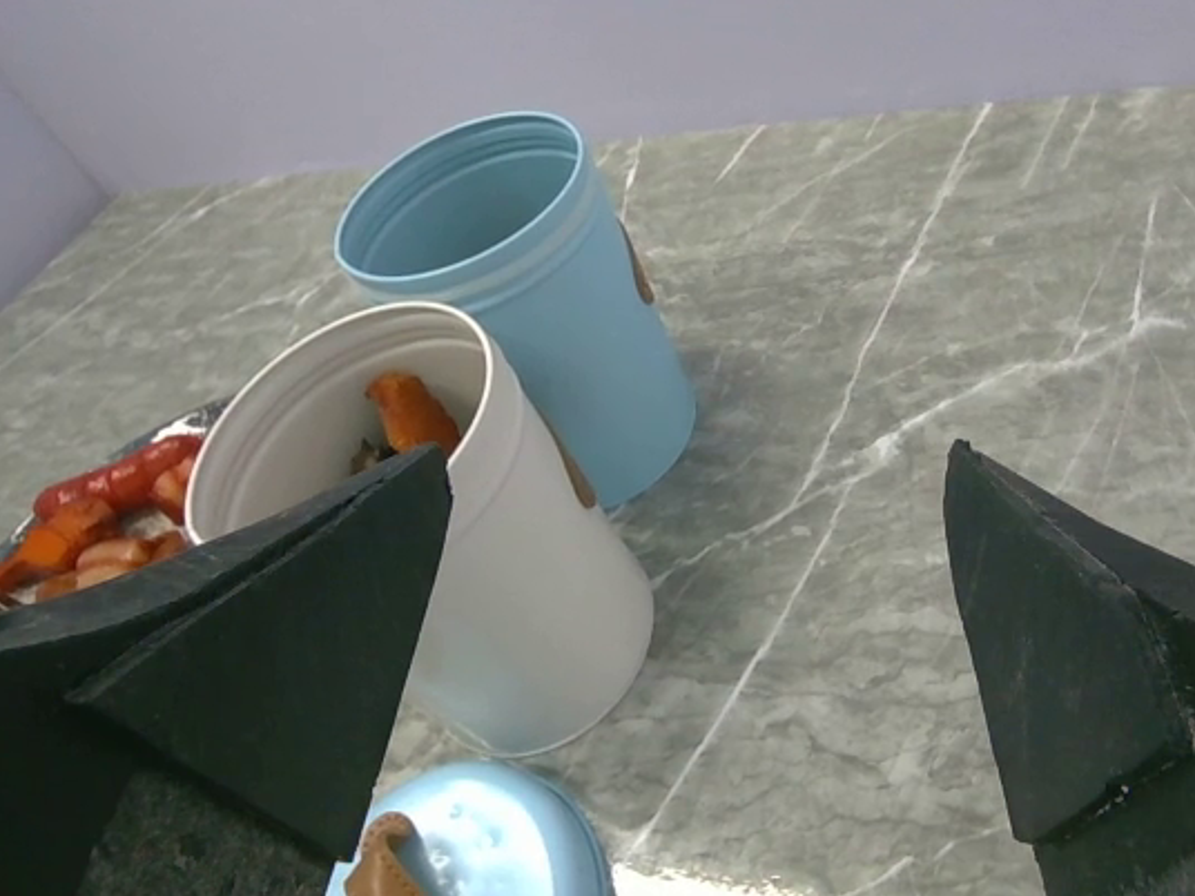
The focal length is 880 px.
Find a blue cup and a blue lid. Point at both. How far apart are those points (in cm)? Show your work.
Blue cup: at (489, 221), depth ≈ 41.1 cm
Blue lid: at (504, 834), depth ≈ 30.1 cm
Difference in the image plane ≈ 23.2 cm
Depth difference = 41.1 - 30.1 = 11.0 cm
Straight-line distance = √(difference in the image plane² + depth difference²) = √(23.2² + 11.0²) = 25.7 cm
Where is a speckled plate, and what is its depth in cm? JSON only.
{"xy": [181, 422], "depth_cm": 51.8}
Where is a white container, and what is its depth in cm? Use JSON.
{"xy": [533, 643], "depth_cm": 30.5}
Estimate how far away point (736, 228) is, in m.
0.54
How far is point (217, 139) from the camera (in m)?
0.74
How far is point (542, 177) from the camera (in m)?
0.40
